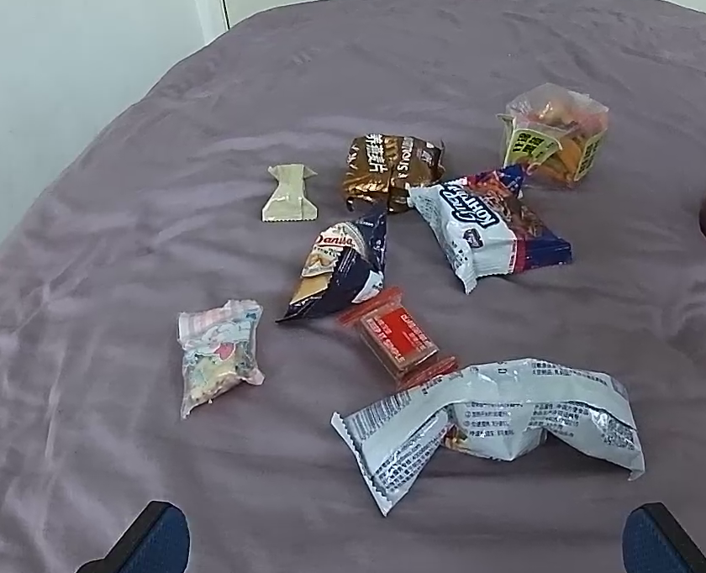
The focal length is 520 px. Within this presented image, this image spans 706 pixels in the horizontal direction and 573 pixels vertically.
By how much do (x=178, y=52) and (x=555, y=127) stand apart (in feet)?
6.225

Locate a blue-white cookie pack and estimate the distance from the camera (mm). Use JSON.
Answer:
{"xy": [483, 229], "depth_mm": 252}

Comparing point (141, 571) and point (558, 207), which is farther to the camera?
point (558, 207)

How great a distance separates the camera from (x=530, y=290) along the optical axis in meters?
0.237

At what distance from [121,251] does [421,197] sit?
0.189m

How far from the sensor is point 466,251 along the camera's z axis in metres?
0.248

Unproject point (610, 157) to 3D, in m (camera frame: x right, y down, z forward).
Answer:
(0.184, -0.100, 0.338)

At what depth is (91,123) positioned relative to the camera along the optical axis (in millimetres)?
1370

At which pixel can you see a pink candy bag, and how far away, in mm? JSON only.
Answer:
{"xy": [221, 357], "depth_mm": 220}

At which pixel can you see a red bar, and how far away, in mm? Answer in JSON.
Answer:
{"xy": [400, 339], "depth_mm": 214}

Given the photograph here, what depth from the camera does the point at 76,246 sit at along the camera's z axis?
1.078 feet

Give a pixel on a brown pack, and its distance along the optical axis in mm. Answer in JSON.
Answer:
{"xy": [392, 167], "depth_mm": 320}

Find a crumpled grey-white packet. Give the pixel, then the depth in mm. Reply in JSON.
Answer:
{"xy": [491, 422], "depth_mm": 161}

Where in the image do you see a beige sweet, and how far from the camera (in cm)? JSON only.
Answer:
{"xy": [287, 193], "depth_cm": 31.8}

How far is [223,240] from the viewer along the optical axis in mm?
297

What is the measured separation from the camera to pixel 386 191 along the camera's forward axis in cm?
30.9

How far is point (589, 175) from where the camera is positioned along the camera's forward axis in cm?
31.9

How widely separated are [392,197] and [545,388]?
0.594 ft

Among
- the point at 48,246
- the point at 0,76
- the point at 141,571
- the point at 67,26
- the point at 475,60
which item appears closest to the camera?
the point at 141,571

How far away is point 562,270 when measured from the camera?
245mm

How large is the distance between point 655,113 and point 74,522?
52.3 cm

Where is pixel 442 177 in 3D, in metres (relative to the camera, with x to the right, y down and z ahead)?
(0.056, -0.071, 0.325)

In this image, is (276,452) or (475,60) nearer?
(276,452)
